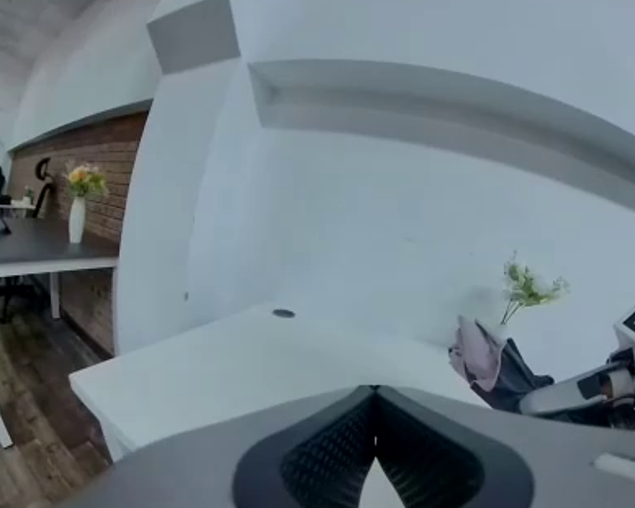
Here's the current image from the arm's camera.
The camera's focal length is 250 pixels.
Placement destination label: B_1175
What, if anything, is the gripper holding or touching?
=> Nothing that can be seen.
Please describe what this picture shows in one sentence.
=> A wide-angle view from a gripper shows a white table against a white wall, with flowers and cluttered items on the right and a darker table holding a vase of flowers by a brick wall on the left.
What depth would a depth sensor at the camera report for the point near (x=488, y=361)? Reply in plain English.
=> The distance from the camera to the point near (x=488, y=361) is 20.9 cm.
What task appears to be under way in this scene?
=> No specific task is evident, although the gripper is positioned near a white table.
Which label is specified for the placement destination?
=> B_1175
